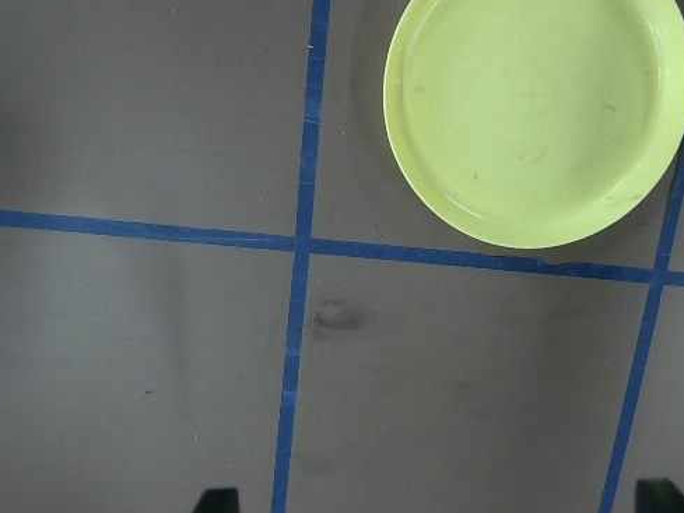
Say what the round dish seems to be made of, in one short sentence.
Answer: The round dish seems to be made of plastic.
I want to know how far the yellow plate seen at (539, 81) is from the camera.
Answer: 385 millimeters or so.
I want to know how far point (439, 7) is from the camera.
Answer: Looks like 372 millimeters.
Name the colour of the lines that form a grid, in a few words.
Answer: Dark blue
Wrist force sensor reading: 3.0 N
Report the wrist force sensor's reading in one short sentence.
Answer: The wrist force sensor reads 3.0 N.
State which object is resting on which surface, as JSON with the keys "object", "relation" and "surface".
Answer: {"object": "plate", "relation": "on", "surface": "grey surface marked with lines"}
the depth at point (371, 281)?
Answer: Roughly 419 millimeters.
